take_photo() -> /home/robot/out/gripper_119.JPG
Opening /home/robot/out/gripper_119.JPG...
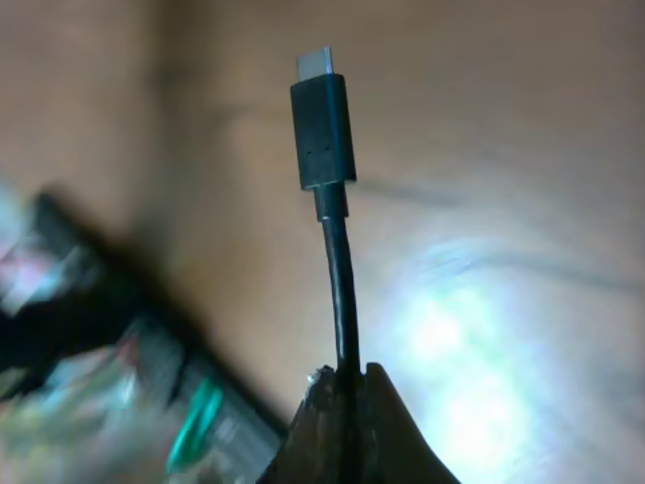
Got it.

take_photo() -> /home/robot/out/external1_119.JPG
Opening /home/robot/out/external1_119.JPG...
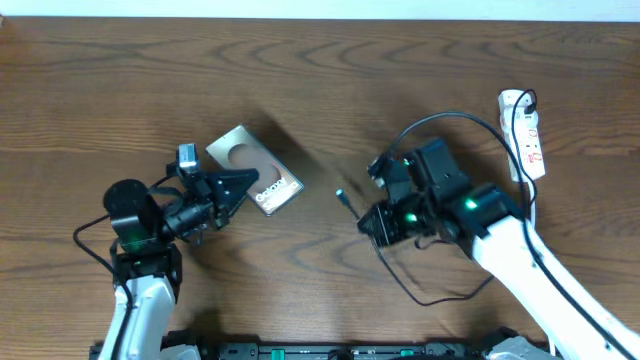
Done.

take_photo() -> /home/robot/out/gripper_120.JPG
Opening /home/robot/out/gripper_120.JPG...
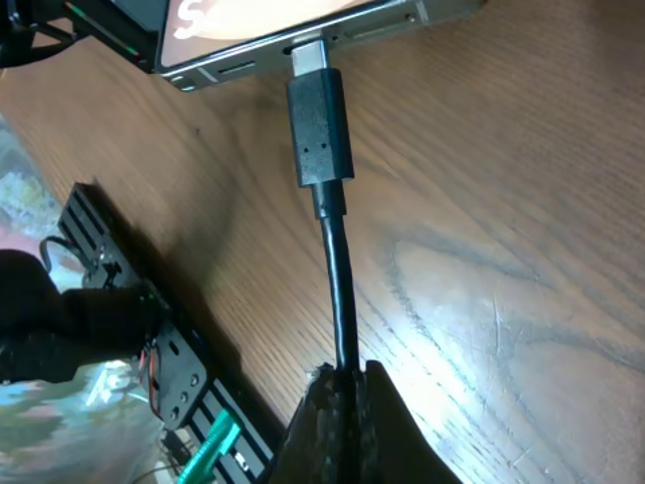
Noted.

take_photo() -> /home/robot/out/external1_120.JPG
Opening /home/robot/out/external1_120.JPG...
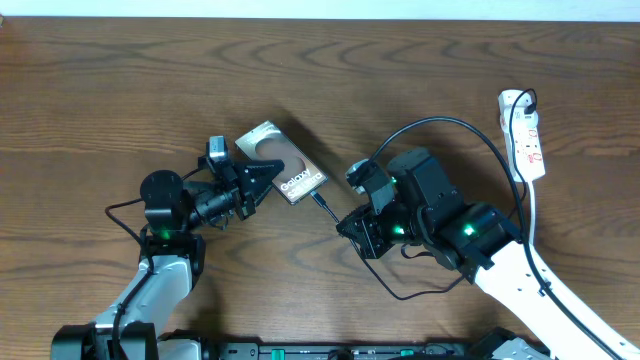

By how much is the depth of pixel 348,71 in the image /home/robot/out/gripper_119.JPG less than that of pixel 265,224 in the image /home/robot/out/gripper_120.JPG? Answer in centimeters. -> 10.1
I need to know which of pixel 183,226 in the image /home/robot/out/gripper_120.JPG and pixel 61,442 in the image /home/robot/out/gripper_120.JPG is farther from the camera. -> pixel 61,442 in the image /home/robot/out/gripper_120.JPG
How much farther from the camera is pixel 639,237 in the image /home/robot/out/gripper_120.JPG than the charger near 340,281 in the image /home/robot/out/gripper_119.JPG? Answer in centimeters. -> 12.0
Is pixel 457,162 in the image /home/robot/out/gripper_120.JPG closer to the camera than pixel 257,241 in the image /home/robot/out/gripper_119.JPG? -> Yes.
